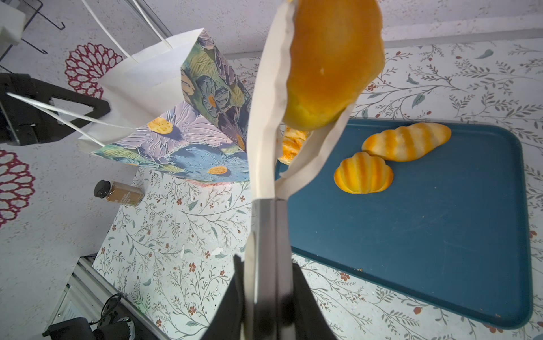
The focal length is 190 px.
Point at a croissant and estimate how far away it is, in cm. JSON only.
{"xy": [402, 144], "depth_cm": 31.8}
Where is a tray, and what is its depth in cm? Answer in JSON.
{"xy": [434, 236], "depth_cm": 29.0}
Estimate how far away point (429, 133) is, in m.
0.310
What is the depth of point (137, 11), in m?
0.607
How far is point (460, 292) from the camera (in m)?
0.262
